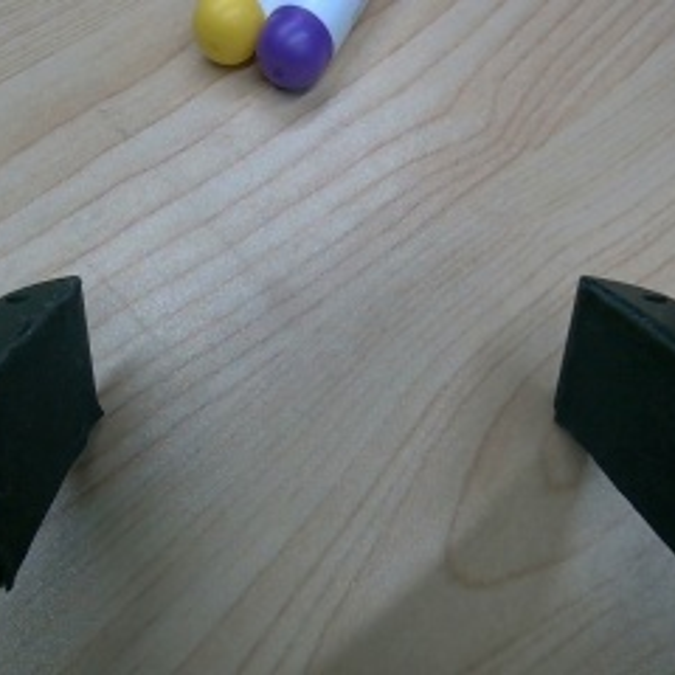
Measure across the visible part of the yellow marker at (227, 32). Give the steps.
Real size ≈ 1.3 cm
Opposite edges: (195, 32), (257, 32)
Apparent size = 257 - 195 = 62 px
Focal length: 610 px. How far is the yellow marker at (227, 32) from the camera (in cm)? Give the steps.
Depth = focal length × real size / apparent size = 610 × 1.3 / 62 = 12.8 cm
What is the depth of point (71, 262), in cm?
11.1
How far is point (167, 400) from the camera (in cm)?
10.1
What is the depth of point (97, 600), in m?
0.089
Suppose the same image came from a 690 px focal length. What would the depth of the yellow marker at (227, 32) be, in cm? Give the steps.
Depth = focal length × real size / apparent size = 690 × 1.3 / 62 = 14.5 cm
